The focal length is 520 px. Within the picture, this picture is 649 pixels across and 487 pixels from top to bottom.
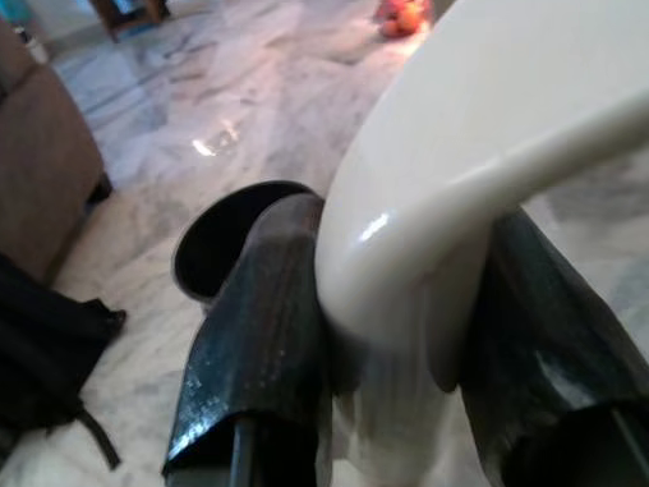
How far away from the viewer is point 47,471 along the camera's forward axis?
1.012 meters

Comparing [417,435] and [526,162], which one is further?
[417,435]

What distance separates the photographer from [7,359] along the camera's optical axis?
1011mm

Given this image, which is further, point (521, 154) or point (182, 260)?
point (182, 260)

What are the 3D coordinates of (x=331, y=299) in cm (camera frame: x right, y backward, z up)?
(0.1, -6.5, -0.7)

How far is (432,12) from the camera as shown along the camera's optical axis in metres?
1.194

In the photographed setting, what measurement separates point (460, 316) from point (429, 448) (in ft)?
0.158

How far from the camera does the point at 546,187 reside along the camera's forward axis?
0.074 metres

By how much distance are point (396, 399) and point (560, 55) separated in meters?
0.053

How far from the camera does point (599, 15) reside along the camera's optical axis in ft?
0.216

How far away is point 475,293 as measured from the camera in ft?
0.221

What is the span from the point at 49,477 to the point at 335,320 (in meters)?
1.160

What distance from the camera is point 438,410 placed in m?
0.086

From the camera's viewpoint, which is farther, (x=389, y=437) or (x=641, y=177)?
(x=641, y=177)

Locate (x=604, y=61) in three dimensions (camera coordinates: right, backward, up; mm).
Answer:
(35, -64, 23)

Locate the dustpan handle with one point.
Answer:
(514,114)

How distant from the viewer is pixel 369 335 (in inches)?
2.57
